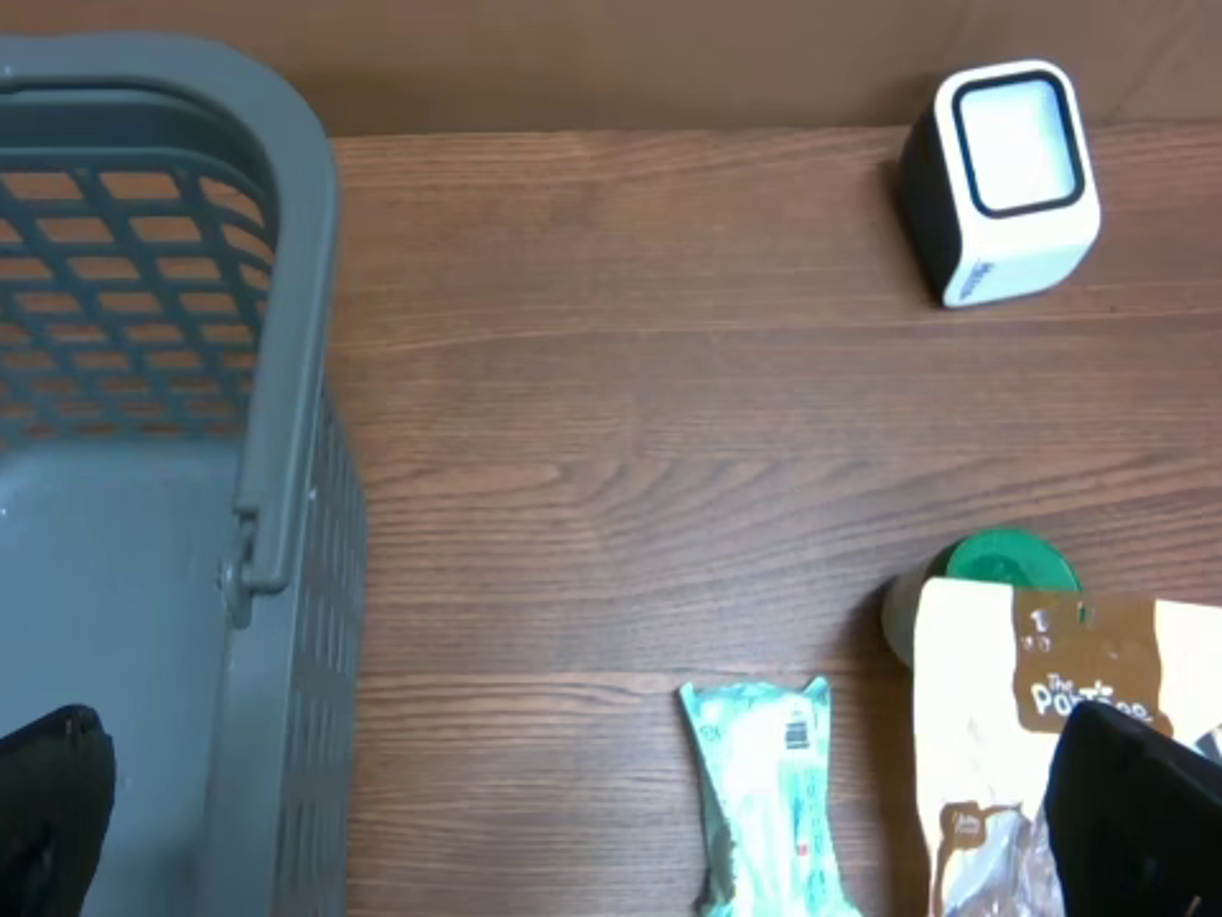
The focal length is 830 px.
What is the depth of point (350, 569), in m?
0.405
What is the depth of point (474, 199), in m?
0.570
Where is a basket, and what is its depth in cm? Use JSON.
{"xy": [49, 495], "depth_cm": 46.2}
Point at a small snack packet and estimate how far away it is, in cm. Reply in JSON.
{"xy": [762, 724], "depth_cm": 42.6}
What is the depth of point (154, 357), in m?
0.393
